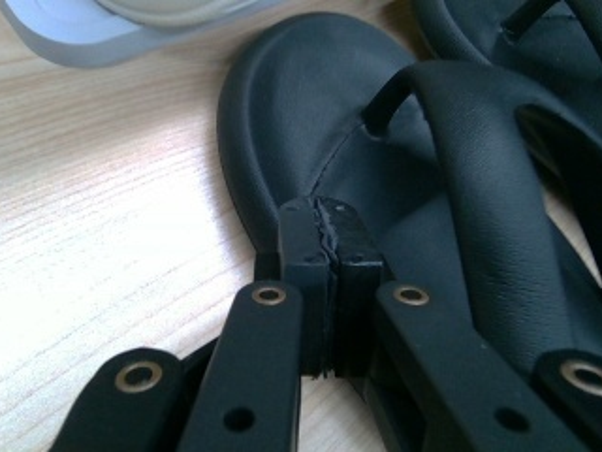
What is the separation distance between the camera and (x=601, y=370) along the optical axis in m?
0.06

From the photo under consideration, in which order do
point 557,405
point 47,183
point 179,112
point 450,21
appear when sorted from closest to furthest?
point 557,405 < point 47,183 < point 179,112 < point 450,21

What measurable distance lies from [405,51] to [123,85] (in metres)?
0.12

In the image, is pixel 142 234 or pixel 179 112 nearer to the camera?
pixel 142 234

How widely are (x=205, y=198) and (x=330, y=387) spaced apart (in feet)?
0.26

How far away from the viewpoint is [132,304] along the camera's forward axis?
0.13 meters

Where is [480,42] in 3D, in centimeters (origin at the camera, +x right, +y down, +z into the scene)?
(8.5, -8.8, 20.0)

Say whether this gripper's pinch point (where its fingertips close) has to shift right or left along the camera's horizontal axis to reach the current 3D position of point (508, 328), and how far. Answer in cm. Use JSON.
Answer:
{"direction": "right", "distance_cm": 5.1}

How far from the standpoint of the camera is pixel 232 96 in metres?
0.15

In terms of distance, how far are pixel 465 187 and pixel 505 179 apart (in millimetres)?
11

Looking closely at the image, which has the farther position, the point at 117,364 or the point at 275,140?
the point at 275,140

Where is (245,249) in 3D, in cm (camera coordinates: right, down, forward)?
(-2.0, 0.8, 14.6)

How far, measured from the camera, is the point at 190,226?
5.59 inches

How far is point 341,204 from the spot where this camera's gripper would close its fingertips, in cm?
1.2

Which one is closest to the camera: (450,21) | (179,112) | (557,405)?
(557,405)

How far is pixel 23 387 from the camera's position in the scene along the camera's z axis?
109mm

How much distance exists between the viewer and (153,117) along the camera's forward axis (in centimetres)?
15.1

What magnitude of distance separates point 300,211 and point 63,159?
8.9 cm

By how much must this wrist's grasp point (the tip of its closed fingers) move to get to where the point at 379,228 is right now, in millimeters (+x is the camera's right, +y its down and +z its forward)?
(26, -1, 39)

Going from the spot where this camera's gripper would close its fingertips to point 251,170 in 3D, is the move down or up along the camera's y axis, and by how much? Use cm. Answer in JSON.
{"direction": "up", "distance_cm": 2.1}

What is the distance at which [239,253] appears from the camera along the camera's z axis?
0.476 feet

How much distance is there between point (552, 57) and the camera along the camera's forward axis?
217mm

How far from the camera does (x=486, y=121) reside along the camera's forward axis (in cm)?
12.5

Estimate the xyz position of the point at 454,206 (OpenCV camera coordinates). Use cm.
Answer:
(4.4, -0.6, 12.2)

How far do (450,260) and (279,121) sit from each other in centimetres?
8.2

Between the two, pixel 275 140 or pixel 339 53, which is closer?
pixel 275 140

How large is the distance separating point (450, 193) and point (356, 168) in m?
0.04
